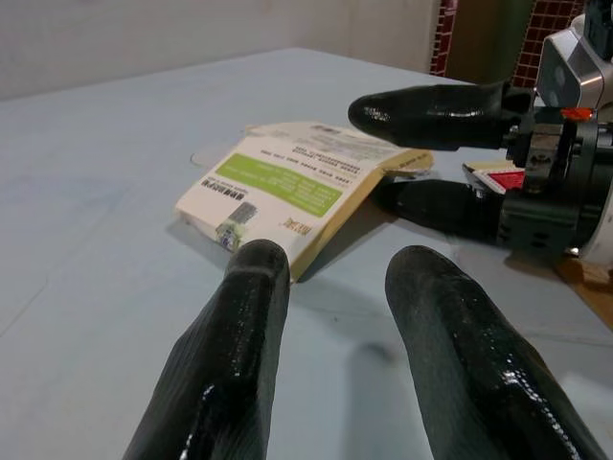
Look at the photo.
Now find how far point <11, 361> is from point <447, 351>. Give it in mm. Answer: About 189 millimetres
is the camera less than 77 millimetres away from point <124, 355>
(Y/N) Answer: N
So which is further, point <268, 263> or point <447, 351>? Answer: Point <268, 263>
What's the camera's distance to point <276, 186> (mm)? Answer: About 233 millimetres
